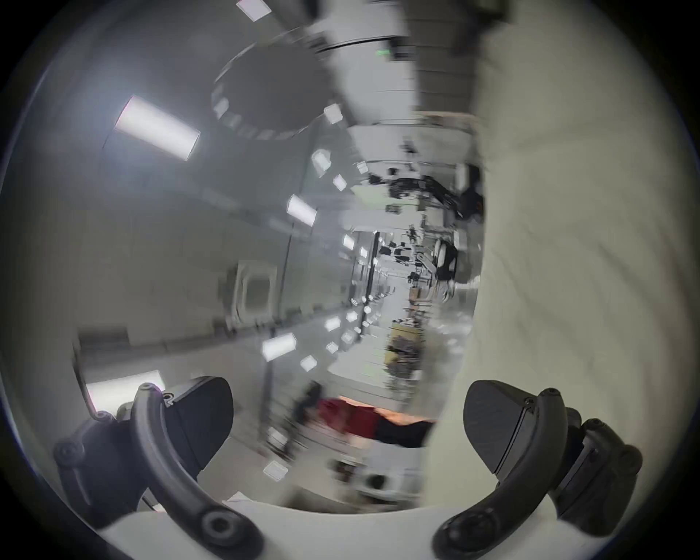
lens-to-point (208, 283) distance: 433 centimetres.
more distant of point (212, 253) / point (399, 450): Point (212, 253).
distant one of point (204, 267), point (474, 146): Point (204, 267).
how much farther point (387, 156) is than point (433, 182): 77 centimetres.
